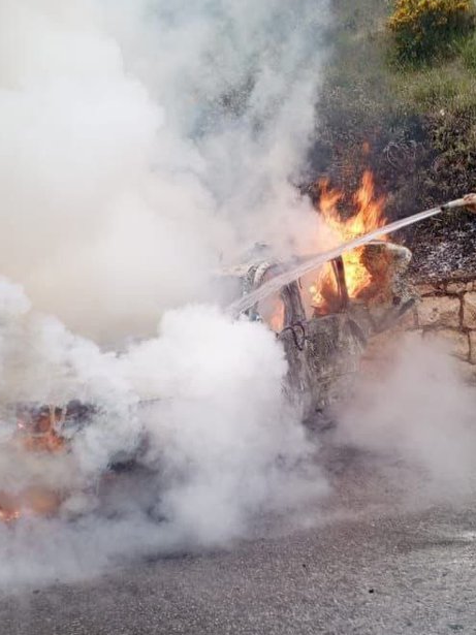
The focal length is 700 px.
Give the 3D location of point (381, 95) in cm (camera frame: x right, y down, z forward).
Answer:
(227, -351, 1170)

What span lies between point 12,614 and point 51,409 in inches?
48.3

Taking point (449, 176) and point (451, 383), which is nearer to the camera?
point (451, 383)

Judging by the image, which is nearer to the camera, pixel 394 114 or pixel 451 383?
pixel 451 383

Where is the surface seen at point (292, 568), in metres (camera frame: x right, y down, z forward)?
(0.29, 1.35, 3.70)

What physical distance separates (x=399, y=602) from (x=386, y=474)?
1866 mm

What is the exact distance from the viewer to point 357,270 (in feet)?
22.8

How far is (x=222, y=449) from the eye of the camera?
4656 millimetres

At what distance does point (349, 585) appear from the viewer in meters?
3.45

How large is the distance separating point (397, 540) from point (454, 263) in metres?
5.40

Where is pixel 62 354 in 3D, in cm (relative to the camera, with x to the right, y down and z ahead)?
(-117, 26, 462)

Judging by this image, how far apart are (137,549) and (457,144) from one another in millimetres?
7824

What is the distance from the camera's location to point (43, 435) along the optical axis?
4.24m

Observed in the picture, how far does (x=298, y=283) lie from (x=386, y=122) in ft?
19.6

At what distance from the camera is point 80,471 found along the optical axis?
434cm

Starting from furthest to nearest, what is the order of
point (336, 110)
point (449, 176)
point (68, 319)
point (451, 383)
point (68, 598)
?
point (336, 110), point (449, 176), point (451, 383), point (68, 319), point (68, 598)

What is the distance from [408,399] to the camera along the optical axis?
707cm

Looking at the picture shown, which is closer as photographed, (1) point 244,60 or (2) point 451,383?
(2) point 451,383

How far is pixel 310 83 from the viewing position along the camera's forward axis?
12.7 m

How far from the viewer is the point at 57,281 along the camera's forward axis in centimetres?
583

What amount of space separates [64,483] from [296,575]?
5.43ft

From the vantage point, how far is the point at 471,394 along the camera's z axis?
7243mm

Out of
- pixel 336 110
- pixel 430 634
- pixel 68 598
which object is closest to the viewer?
pixel 430 634
